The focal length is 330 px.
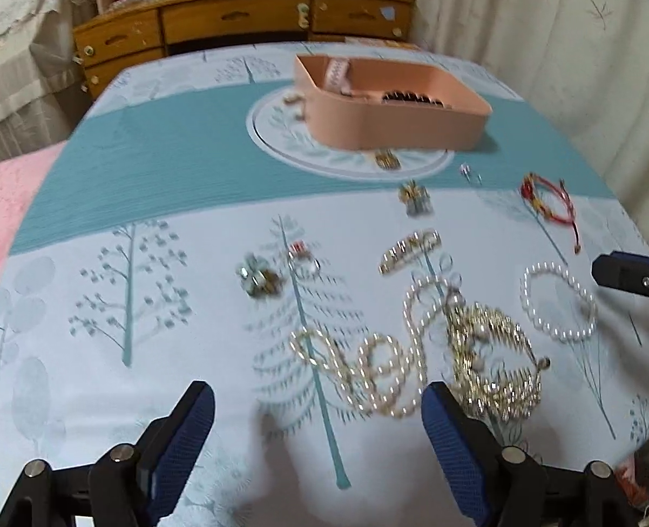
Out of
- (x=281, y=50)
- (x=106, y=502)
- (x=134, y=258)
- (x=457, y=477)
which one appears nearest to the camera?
(x=106, y=502)

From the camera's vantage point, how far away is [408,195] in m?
0.23

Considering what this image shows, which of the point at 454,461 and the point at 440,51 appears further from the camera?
the point at 440,51

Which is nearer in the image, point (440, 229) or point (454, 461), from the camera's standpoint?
point (454, 461)

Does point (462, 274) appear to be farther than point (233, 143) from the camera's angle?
No

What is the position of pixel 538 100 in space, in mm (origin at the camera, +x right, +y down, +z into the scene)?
(405, -324, 481)

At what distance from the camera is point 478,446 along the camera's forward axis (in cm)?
7.1

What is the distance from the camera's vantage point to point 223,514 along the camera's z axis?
11.0 centimetres

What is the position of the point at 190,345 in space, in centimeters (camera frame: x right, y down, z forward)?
(-7.0, 4.2, 16.0)

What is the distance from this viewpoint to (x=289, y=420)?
0.463 ft

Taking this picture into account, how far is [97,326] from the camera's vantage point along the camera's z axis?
0.16 metres

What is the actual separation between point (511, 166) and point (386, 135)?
5.57 inches

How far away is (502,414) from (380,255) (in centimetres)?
11.8

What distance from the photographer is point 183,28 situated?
0.83 m

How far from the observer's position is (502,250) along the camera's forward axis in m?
0.22

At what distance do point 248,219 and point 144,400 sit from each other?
5.10 inches

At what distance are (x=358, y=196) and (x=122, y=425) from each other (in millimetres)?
208

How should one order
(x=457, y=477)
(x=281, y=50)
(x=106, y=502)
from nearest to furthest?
1. (x=106, y=502)
2. (x=457, y=477)
3. (x=281, y=50)

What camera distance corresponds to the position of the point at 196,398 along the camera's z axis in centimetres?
9.6

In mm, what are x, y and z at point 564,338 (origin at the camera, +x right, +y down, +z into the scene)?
(162, 45, 176)

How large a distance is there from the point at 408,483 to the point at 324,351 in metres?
0.08

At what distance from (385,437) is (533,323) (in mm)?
125

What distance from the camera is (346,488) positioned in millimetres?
123
